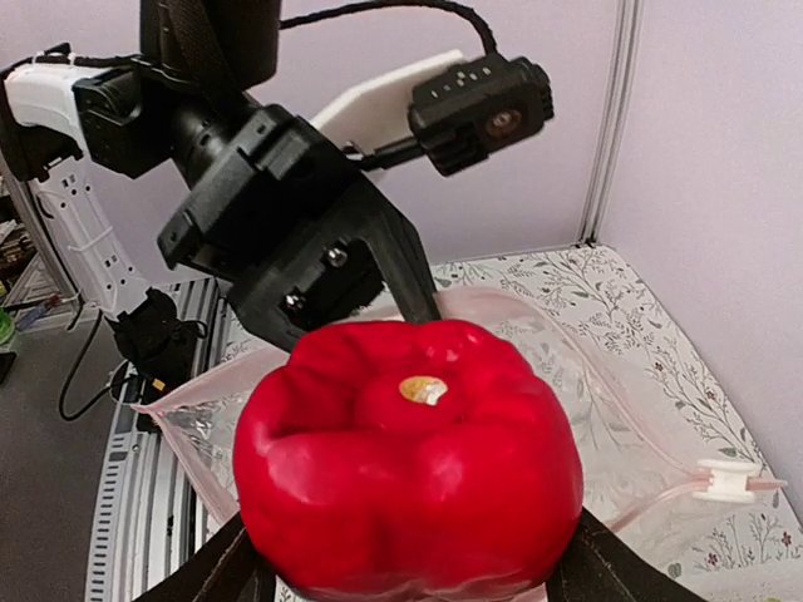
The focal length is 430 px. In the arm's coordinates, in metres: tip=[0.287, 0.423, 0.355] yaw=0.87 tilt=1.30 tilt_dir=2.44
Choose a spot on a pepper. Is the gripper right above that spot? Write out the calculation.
Pepper: pixel (408, 458)
Spot straight below the gripper: (409, 517)
Offset right in the image ≈ 0.000 m
Offset up in the image ≈ -0.003 m
Image right, in the arm's axes = (cos(yaw), sin(yaw)) = (cos(0.87), sin(0.87)) = (0.645, 0.764)
Image up, in the arm's axes = (-sin(yaw), cos(yaw)) = (-0.764, 0.645)
Move = offset right × image right + offset up × image up = 0.000 × (0.645, 0.764) + (-0.003) × (-0.764, 0.645) = (0.002, -0.002) m
Goal = tip + move = (0.287, 0.423) + (0.002, -0.002) = (0.289, 0.421) m
Distance to move = √(0.002² + (-0.002)²) = 0.003 m
Lined up (within 0.02 m)? 0.003 < 0.02, so yes
